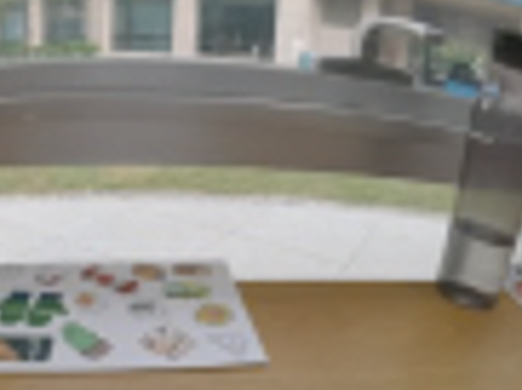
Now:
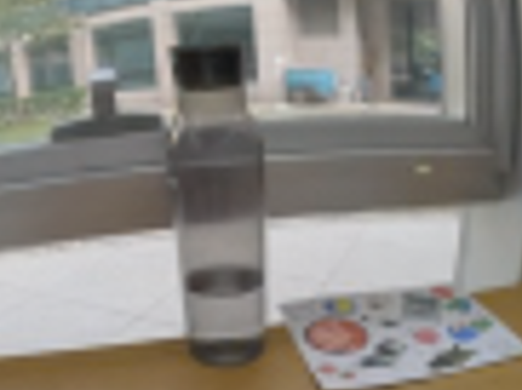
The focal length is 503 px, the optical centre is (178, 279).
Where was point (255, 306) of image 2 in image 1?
[502, 265]
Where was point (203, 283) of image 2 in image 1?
[483, 231]
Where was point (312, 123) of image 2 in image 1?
hidden
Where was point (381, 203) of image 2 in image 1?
out of view
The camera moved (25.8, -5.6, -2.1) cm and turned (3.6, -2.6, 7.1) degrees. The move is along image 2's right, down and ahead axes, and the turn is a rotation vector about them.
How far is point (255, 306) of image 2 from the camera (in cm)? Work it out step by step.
Same point in image 1: (502, 265)
Lens distortion: too large to triangulate
Depth ≈ 40.0 cm
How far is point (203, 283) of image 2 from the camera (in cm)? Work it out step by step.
Same point in image 1: (483, 231)
Lens distortion: too large to triangulate
Depth ≈ 39.3 cm
